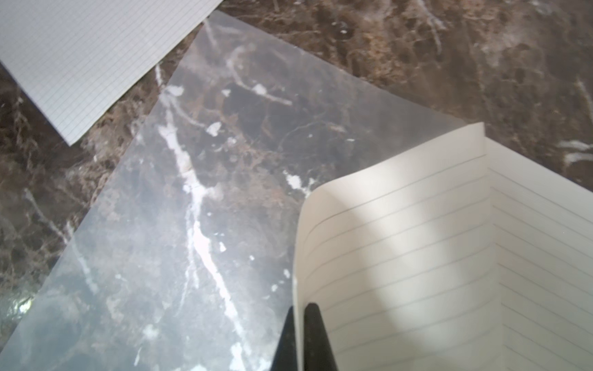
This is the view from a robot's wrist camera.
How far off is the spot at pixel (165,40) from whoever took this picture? 167 millimetres.
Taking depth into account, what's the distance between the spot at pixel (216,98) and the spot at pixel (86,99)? 91 millimetres.
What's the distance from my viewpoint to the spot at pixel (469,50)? 153 millimetres.
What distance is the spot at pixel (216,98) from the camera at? 157 millimetres.
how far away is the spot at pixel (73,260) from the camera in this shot 145 millimetres.
